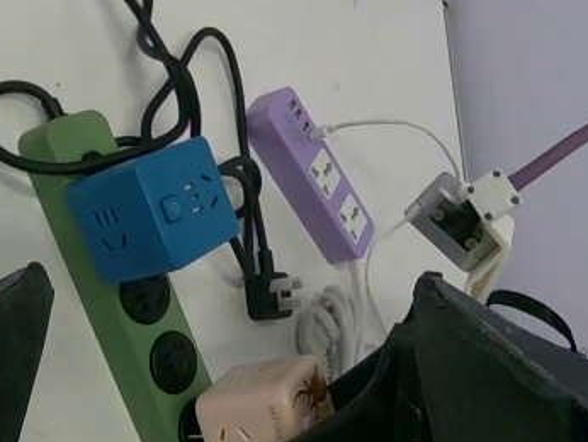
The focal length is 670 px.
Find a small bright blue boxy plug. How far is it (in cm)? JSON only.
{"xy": [150, 213], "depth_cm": 32.7}
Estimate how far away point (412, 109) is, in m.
0.794
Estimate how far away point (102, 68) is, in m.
0.438
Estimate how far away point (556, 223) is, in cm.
86.2
